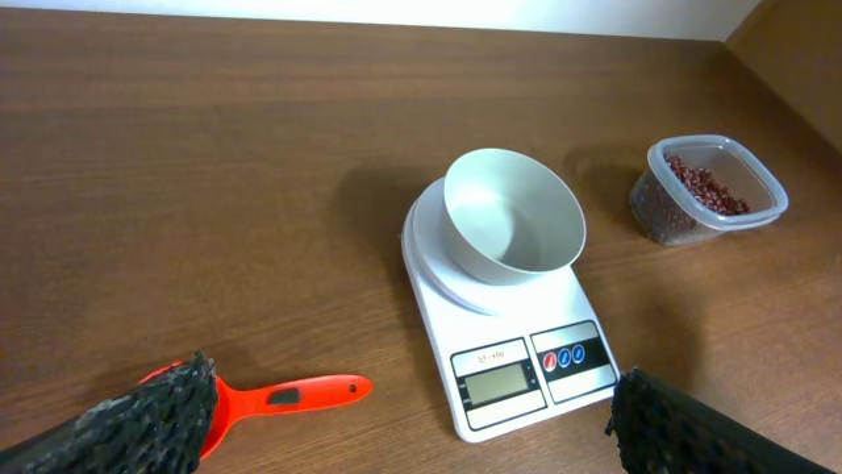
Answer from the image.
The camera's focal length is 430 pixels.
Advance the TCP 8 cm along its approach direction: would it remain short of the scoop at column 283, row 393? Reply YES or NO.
YES.
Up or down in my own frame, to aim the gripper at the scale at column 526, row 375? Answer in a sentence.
It's down in the gripper's frame.
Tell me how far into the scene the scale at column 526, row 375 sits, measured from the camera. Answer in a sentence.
Its depth is about 33.1 cm.
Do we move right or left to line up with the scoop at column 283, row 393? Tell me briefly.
Left, that's it.
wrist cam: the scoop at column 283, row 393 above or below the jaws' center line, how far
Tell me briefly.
Estimate: 14.0 cm down.
